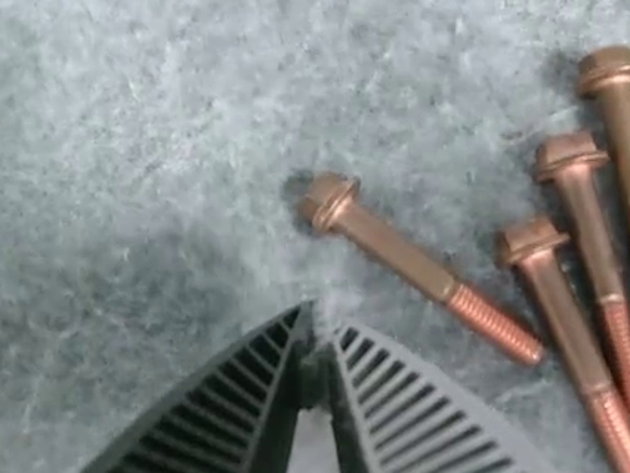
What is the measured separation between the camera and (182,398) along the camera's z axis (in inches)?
4.10

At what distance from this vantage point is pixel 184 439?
0.097 m

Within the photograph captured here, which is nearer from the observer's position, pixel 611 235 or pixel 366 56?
pixel 611 235

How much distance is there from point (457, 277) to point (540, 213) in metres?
0.031

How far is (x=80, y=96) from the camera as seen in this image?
20.2 cm

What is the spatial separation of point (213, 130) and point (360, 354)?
10.1 cm

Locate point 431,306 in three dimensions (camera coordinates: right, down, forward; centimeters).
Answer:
(3.1, 1.9, 17.6)

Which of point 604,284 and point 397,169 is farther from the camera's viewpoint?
point 397,169

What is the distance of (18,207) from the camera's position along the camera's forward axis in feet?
0.634

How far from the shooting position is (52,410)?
0.577ft

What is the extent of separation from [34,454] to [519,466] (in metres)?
0.132

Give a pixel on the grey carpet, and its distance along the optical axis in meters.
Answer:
(96, 87), 0.203 meters

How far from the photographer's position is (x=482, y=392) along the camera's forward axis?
169 mm

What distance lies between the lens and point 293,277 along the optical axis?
0.181 meters

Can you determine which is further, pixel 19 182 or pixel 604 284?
pixel 19 182

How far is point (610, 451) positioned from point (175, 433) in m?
0.113

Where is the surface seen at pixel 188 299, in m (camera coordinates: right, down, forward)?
(-0.034, 0.017, 0.182)

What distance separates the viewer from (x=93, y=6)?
0.212 m
